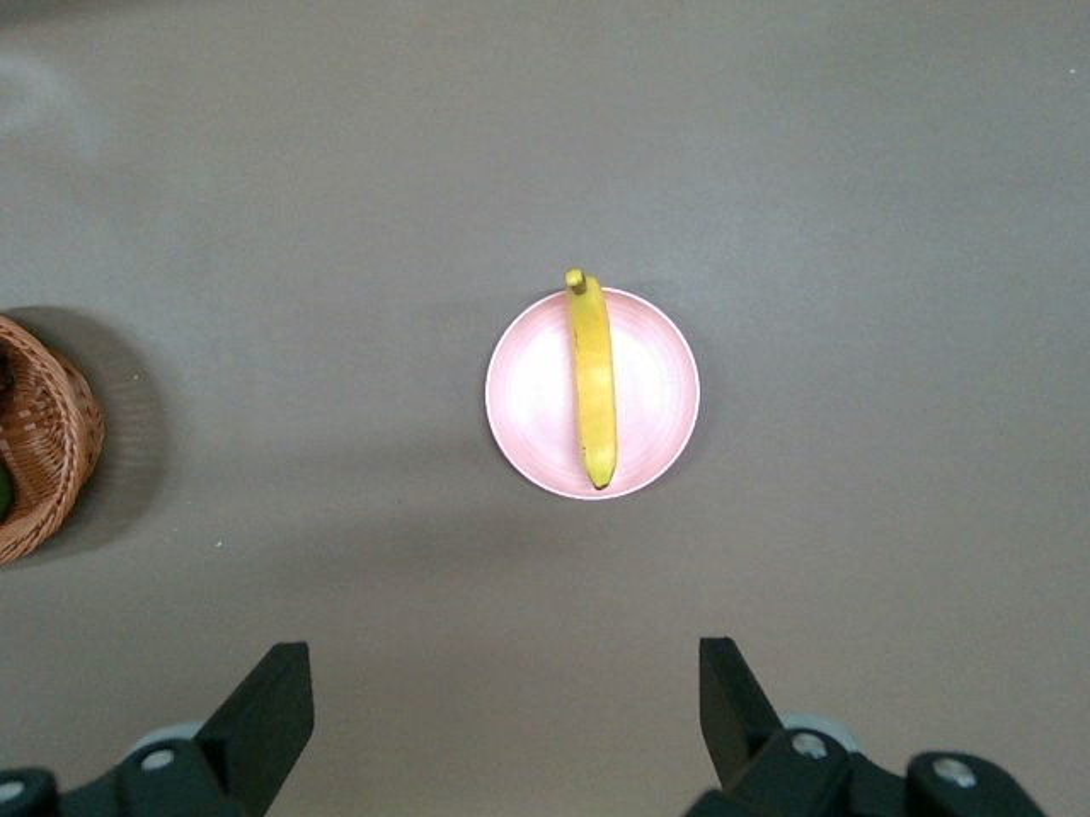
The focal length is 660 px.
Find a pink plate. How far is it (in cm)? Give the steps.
Position in the image: (528, 387)
Edges: (486, 394), (699, 394)
Apparent size = 699 − 486 = 213 px
Actual size ≈ 19.7 cm
Distance = focal length × actual size ÷ apparent size = 660 × 19.7 ÷ 213 = 61.0 cm
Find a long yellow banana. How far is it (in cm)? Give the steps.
Position in the image: (588, 319)
Edges: (584, 275), (604, 487)
Apparent size = √((604 − 584)² + (487 − 275)²) = 213 px
Actual size ≈ 18.6 cm
Distance = focal length × actual size ÷ apparent size = 660 × 18.6 ÷ 213 = 57.6 cm
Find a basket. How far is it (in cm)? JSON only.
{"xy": [51, 421], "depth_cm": 61.2}
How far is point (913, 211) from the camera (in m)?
0.60
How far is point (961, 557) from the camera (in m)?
0.63
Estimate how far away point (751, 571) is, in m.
0.64
